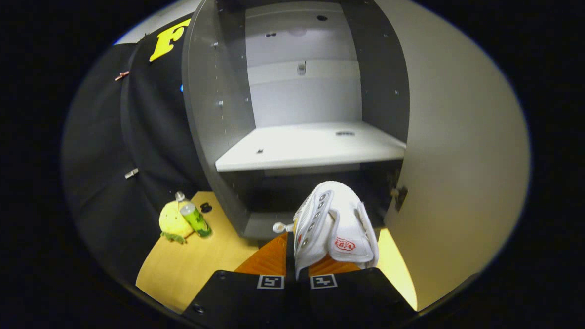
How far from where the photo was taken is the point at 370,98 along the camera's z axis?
0.359 metres

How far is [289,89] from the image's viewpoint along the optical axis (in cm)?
41.4

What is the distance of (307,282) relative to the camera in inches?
2.52

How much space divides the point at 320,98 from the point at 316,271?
458 millimetres

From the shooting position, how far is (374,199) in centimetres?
36.0

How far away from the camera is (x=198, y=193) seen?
0.713 m

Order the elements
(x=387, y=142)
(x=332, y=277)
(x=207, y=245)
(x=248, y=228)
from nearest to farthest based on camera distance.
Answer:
(x=332, y=277) < (x=387, y=142) < (x=248, y=228) < (x=207, y=245)

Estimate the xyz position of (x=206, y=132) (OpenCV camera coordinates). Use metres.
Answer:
(-0.136, -0.058, 0.224)

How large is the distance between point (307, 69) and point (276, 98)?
0.134 m

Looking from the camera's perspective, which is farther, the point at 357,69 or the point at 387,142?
the point at 357,69

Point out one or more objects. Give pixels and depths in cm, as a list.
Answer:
- open shoe cabinet (298, 144): 28.4 cm

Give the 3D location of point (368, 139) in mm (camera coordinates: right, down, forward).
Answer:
(143, -55, 279)

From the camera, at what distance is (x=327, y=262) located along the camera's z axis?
0.087 metres

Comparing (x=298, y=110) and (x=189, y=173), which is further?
(x=189, y=173)

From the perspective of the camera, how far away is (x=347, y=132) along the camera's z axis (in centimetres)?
33.3

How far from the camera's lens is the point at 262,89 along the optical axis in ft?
1.359

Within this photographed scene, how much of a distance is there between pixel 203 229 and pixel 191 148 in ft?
1.273

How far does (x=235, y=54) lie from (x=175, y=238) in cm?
66.5
